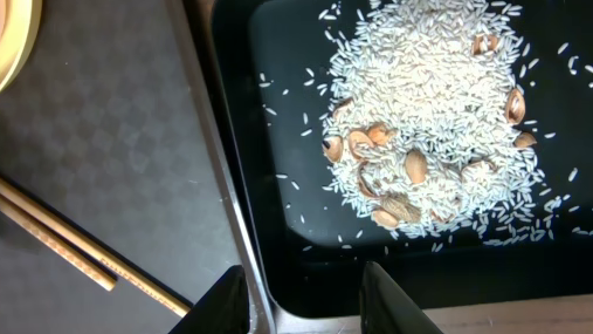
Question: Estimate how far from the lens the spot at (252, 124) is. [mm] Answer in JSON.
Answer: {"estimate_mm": 223}

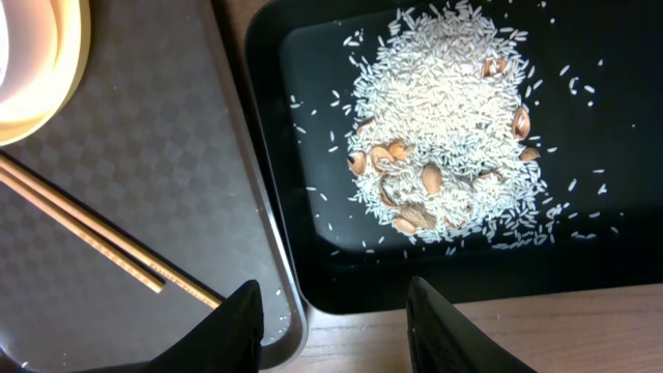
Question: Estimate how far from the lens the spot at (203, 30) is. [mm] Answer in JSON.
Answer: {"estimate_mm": 205}

